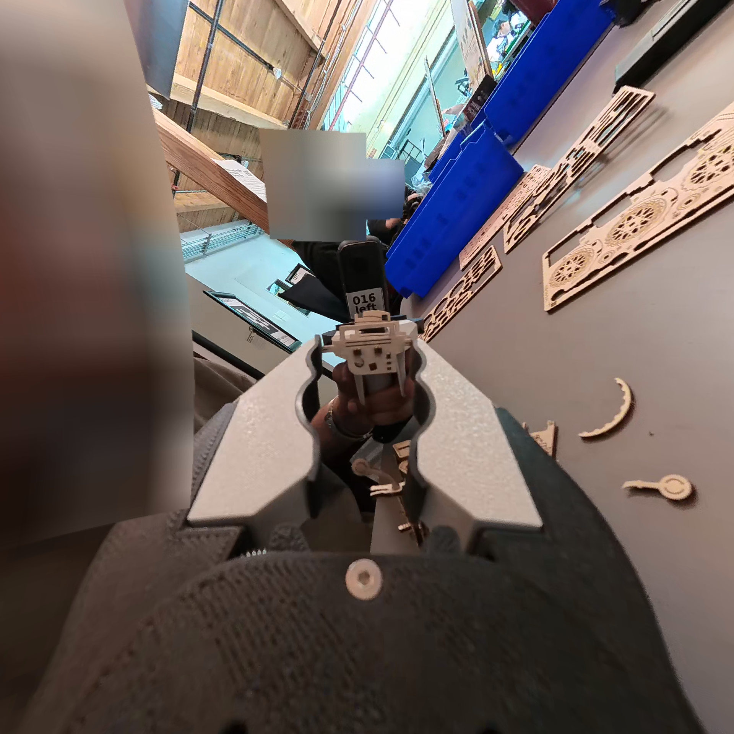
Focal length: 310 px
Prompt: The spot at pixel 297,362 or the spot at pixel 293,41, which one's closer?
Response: the spot at pixel 297,362

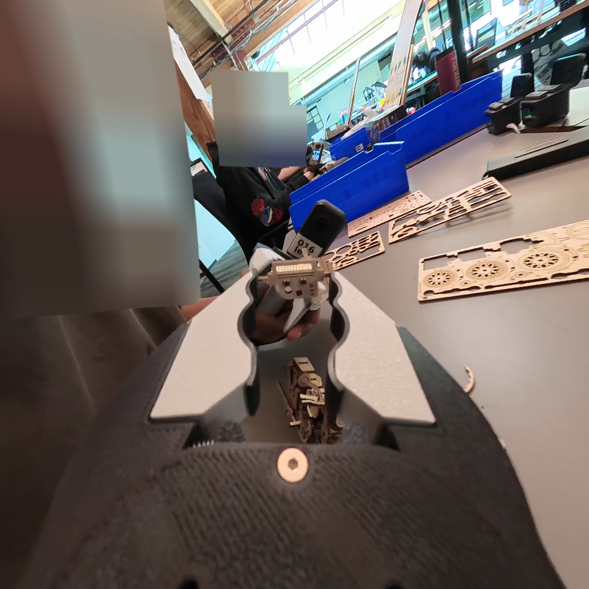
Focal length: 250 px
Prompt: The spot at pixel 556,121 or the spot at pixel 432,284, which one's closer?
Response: the spot at pixel 432,284

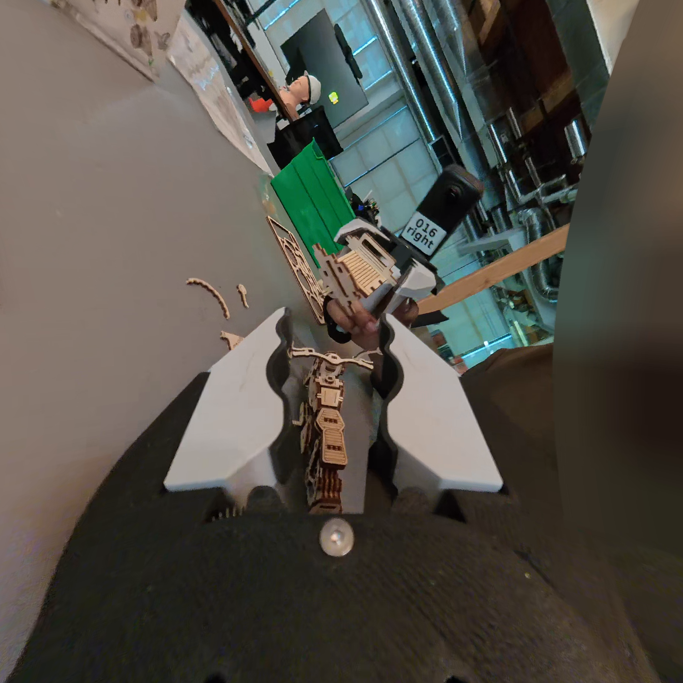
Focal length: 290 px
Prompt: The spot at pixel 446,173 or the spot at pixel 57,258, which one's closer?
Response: the spot at pixel 57,258

